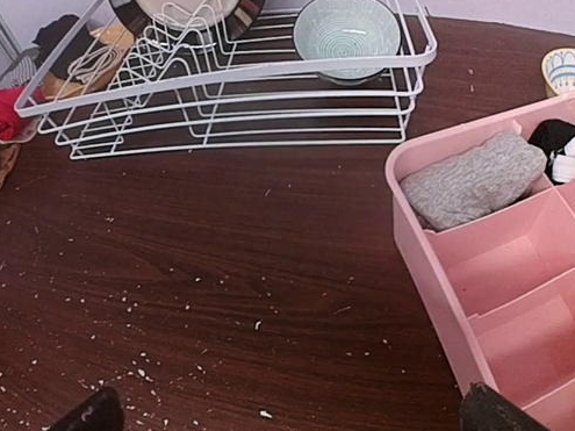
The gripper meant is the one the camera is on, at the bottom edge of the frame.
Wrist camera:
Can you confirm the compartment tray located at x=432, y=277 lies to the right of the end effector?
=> Yes
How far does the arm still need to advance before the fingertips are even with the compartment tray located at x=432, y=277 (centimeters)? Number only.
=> 12
